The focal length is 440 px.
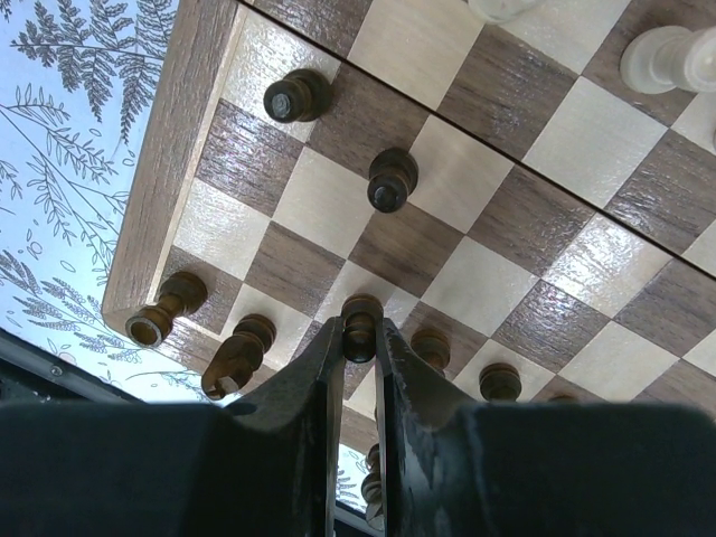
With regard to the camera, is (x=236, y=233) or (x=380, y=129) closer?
(x=380, y=129)

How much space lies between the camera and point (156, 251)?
170 millimetres

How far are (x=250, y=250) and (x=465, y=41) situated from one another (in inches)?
3.92

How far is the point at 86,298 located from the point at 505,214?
202mm

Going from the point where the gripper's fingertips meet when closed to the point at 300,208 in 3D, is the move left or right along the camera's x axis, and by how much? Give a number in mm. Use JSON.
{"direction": "left", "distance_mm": 20}

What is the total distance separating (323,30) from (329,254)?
0.072 m

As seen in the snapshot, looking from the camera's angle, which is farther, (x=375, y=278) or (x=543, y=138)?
(x=375, y=278)

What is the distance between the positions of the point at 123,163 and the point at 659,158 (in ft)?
0.646

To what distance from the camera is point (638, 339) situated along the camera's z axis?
0.156 metres

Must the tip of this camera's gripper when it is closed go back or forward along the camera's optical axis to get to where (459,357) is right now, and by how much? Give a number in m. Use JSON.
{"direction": "forward", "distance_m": 0.022}

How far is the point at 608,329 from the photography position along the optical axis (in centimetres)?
15.6

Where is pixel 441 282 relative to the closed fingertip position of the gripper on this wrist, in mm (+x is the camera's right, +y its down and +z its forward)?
(30, -16, 9)

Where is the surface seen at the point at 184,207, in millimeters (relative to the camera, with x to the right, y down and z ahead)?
(-65, -24, 159)

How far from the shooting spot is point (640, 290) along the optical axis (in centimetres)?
14.8

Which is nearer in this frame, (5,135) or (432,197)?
(432,197)

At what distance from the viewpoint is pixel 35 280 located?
0.217 meters

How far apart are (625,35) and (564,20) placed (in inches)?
0.67

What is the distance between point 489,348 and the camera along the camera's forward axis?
0.548ft

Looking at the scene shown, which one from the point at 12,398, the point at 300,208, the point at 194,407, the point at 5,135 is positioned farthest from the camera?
the point at 12,398

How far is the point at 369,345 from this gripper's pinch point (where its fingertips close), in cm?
1.0

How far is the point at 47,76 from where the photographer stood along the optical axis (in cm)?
17.2

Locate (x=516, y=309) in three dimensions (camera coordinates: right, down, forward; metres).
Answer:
(0.056, 0.013, 0.158)

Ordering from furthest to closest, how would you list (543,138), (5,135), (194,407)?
(5,135) → (543,138) → (194,407)

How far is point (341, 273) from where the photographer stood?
0.162 metres

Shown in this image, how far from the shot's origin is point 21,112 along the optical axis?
0.179m

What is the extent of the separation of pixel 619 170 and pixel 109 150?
192 millimetres

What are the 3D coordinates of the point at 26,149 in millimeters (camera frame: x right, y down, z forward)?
(-145, -53, 187)
